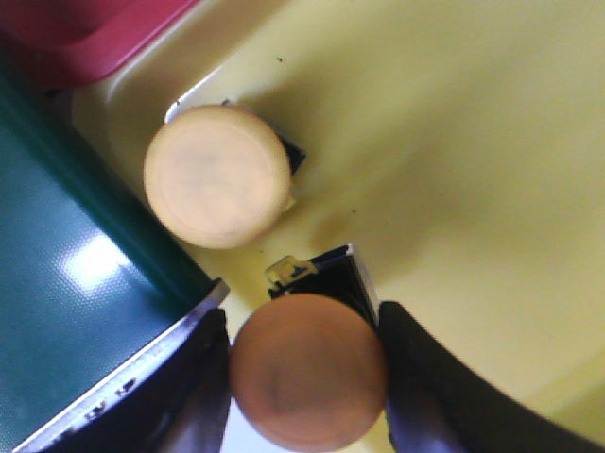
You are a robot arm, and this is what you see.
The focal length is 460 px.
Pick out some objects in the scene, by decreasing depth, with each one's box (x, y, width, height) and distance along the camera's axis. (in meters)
- yellow tray: [75, 0, 530, 444], 0.195 m
- red container: [0, 0, 199, 88], 0.165 m
- green container: [0, 59, 213, 394], 0.136 m

